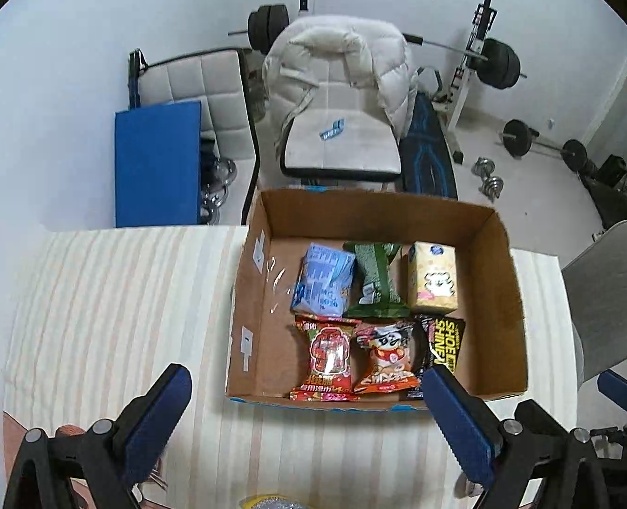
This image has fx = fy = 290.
<question>whats closer to the camera the red pack @ column 327, row 358 or pixel column 513, row 89
Tell me briefly.</question>
<answer>Looks like the red pack @ column 327, row 358.</answer>
<question>What depth would a depth sensor at the camera report for the orange panda pack @ column 385, row 358? Tell me briefly.</question>
<answer>That's 29.9 cm.</answer>
<question>Need depth of the cardboard box @ column 509, row 302 from the camera. Tell me briefly.</question>
<answer>The depth is 28.8 cm.</answer>
<question>Does pixel column 167, row 232 lie farther from the camera than pixel column 398, row 425? True or false?</question>
<answer>True</answer>
<question>Distance from camera to pixel column 113, row 72 minus distance to pixel column 476, row 219: what is it? Tell me briefly.</question>
<answer>By about 20.6 cm.</answer>
<question>How far away from the viewer does pixel column 467, row 501 sit? Tell me briefly.</question>
<answer>About 23.9 cm from the camera.</answer>
<question>need distance the orange panda pack @ column 385, row 358 to the red pack @ column 327, row 358
Tell me briefly.</question>
<answer>Roughly 6.6 cm.</answer>
